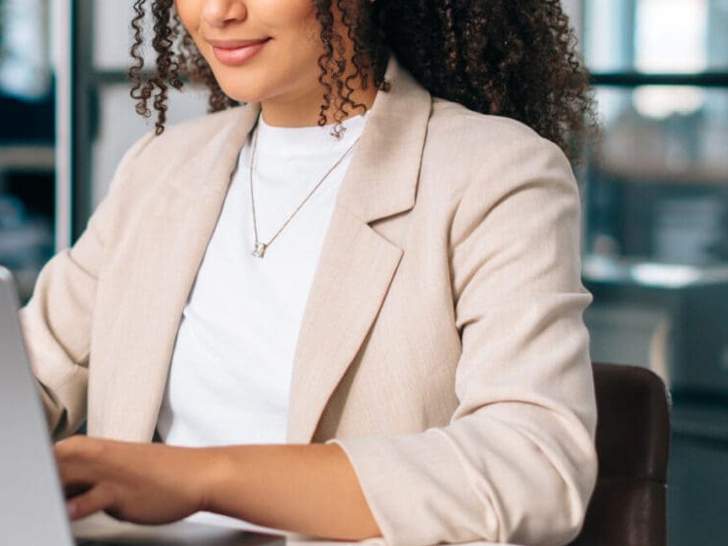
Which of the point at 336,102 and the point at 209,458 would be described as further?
the point at 336,102

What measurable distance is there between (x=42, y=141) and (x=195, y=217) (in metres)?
8.88

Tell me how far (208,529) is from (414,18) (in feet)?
2.31

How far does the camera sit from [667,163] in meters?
3.05

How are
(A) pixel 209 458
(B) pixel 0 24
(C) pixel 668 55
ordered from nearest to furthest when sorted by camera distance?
(A) pixel 209 458, (C) pixel 668 55, (B) pixel 0 24

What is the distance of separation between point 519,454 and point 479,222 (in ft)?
0.91

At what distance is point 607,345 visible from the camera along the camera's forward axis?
315cm

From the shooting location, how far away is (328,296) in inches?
60.1

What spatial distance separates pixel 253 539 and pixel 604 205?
2.13 m

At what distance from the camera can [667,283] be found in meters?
3.11

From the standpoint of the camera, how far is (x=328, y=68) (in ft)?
5.37

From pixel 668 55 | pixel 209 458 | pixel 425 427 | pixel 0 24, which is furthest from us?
pixel 0 24

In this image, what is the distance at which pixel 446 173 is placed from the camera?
5.07 ft

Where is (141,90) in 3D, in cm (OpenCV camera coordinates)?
(-28, -23, 200)

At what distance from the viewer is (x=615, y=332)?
315 centimetres

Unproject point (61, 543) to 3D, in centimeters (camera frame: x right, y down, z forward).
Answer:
(-19, 17, 100)

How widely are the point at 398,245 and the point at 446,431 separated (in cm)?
28

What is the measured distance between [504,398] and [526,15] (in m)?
0.53

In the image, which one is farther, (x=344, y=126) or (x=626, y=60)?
(x=626, y=60)

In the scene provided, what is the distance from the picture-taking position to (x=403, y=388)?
1510 millimetres

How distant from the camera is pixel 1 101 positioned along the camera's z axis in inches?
398

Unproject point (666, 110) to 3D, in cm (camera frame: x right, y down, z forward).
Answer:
(56, -30, 304)

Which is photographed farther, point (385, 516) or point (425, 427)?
point (425, 427)
